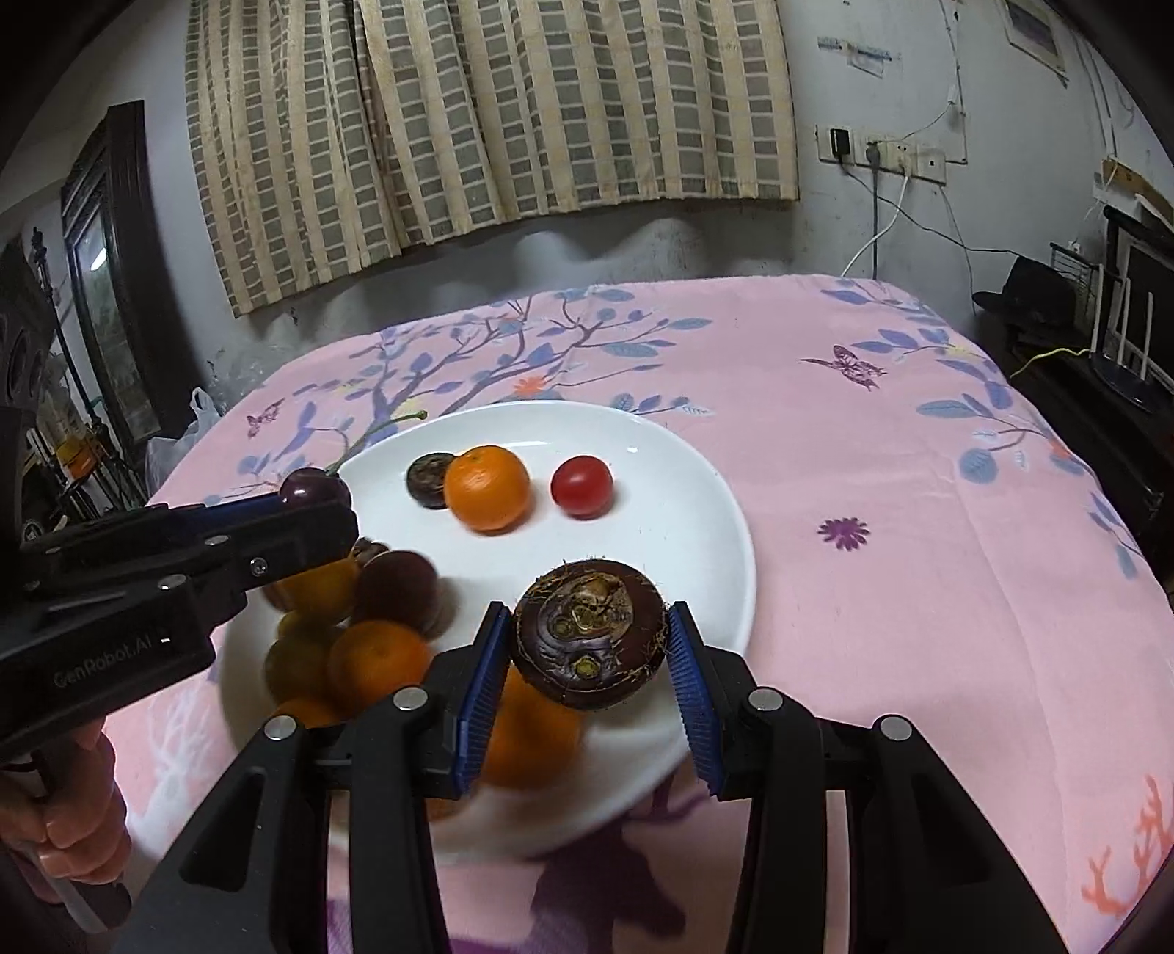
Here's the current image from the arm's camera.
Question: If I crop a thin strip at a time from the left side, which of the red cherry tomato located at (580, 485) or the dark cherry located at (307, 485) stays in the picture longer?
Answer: the red cherry tomato

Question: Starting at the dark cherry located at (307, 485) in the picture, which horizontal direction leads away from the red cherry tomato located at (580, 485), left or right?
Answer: left

